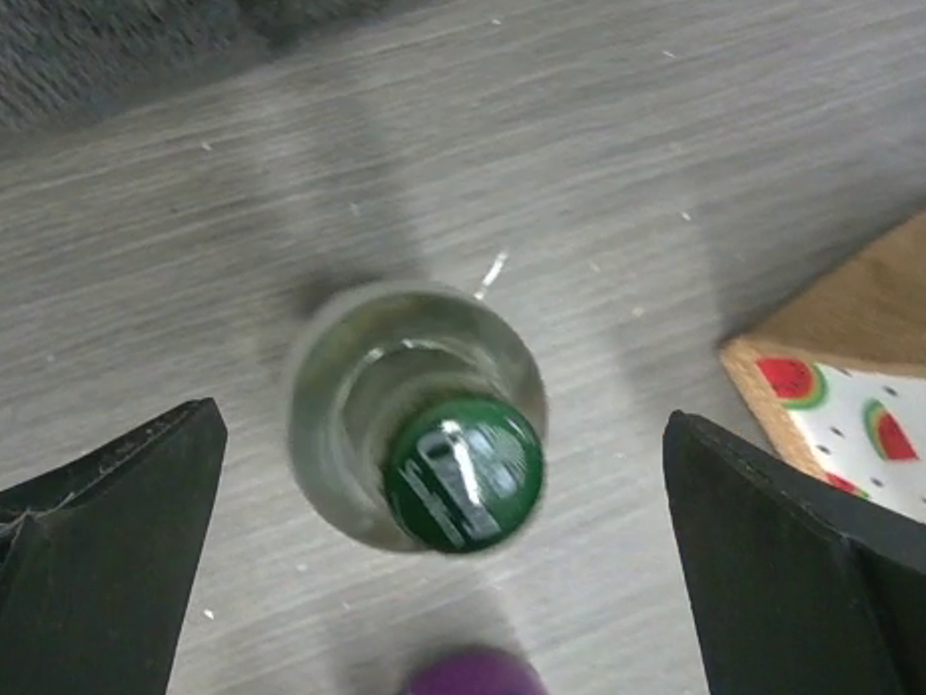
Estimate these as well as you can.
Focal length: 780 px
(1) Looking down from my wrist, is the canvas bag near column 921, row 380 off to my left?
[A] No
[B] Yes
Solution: [A] No
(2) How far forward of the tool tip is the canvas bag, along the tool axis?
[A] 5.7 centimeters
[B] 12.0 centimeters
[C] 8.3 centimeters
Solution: [A] 5.7 centimeters
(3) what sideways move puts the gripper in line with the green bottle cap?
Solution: 0.4 centimeters right
